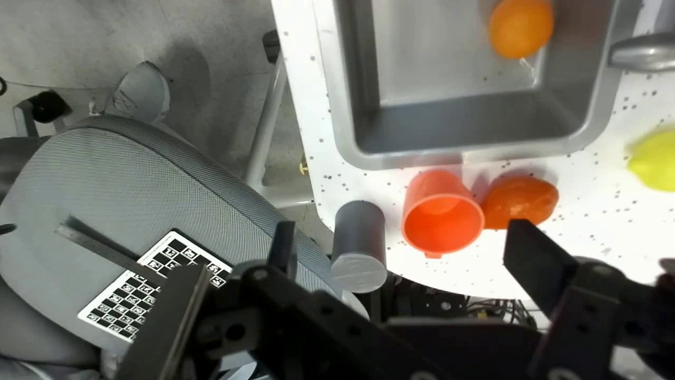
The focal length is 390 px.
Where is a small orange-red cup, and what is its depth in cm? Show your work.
Pixel: (444, 218)
Endpoints: (413, 179), (460, 249)
Size in the image = sqrt((460 - 413)^2 + (249 - 179)^2) = 84 px
Real size: about 6.4 cm
Distance from the camera = focal length * real size / size in the image = 390 * 6.4 / 84 = 29.7 cm
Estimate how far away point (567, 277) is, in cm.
12.3
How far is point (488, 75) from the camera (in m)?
0.277
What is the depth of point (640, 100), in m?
0.247
